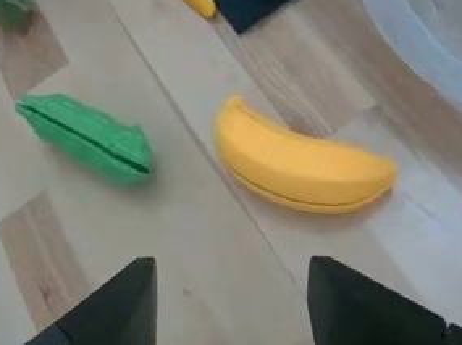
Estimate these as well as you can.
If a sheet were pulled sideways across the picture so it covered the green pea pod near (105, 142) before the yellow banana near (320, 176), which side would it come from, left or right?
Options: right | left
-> left
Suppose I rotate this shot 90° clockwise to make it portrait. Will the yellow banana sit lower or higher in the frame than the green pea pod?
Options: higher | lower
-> lower
